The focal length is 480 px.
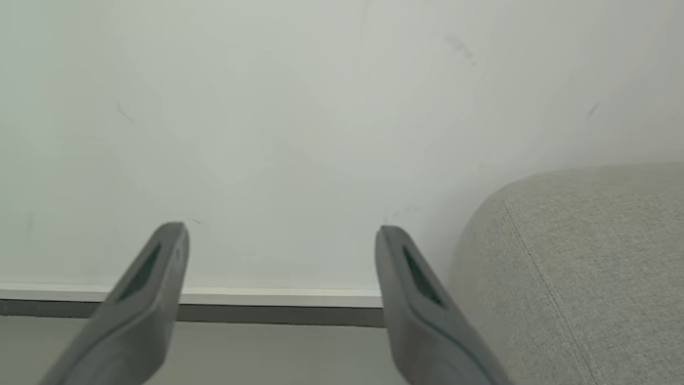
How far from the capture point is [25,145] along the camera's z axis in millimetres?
635

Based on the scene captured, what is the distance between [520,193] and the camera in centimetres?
46.9

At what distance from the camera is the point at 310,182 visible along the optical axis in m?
0.65

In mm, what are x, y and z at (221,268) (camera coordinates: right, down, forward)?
(-188, 117, 728)

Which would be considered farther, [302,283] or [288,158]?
[302,283]

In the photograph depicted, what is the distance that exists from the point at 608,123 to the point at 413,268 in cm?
59.8

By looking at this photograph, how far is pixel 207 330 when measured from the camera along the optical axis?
0.76 m

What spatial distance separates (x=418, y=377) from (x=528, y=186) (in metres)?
0.43

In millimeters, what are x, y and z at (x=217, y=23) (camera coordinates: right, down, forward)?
(-147, -198, 555)

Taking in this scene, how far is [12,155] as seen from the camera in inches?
25.33

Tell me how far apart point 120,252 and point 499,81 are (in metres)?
0.59

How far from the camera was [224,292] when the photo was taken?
742 millimetres

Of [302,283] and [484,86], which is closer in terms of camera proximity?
[484,86]

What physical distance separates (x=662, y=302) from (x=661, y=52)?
1.204ft

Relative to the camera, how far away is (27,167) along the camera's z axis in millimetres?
652

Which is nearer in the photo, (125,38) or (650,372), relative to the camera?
(650,372)

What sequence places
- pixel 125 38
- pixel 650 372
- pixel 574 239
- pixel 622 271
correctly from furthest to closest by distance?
pixel 125 38 → pixel 574 239 → pixel 622 271 → pixel 650 372

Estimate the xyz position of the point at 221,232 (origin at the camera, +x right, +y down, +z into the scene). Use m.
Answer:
(-0.180, 0.058, 0.696)

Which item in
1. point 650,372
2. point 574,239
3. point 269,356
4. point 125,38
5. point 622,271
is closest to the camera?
point 650,372

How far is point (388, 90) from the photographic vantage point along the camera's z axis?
1.933ft

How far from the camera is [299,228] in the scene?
68.8 cm

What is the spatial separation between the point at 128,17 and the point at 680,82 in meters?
0.64

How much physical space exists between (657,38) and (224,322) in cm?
69.6
